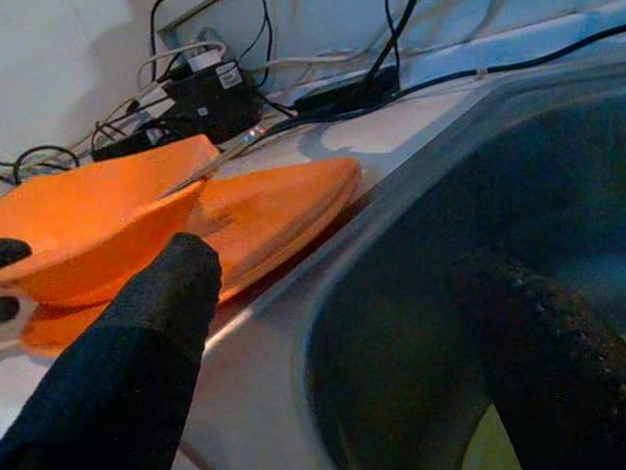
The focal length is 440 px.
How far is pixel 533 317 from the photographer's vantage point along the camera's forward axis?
7.3cm

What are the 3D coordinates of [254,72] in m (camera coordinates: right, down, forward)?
(-0.094, -0.261, 0.696)

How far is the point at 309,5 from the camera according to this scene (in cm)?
55.8

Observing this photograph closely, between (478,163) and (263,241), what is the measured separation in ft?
0.56

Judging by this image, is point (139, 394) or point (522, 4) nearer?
point (139, 394)

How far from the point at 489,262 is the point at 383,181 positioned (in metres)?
0.22

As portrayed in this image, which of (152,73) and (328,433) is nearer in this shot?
(328,433)

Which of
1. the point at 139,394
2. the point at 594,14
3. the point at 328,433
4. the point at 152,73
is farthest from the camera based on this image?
the point at 152,73

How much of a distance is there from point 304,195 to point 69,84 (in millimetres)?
627

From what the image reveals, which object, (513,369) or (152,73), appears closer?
(513,369)

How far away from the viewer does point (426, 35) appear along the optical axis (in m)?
0.48

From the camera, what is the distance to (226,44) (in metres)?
0.72

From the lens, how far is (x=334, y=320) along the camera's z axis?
220mm

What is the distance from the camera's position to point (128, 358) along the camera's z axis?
0.200 ft

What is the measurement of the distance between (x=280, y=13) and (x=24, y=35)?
418mm

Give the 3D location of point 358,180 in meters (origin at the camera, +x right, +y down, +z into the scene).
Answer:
(0.030, -0.036, 0.286)

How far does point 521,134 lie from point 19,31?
750mm

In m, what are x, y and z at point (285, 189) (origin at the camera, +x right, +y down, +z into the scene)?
(-0.020, -0.033, 0.319)

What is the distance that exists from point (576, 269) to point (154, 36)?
77.9 cm

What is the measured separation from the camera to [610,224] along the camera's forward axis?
34.5 centimetres

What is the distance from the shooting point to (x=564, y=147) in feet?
1.08

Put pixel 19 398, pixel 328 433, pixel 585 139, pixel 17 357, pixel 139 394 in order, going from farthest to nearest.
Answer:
pixel 585 139, pixel 17 357, pixel 19 398, pixel 328 433, pixel 139 394

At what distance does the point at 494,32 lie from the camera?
0.44m
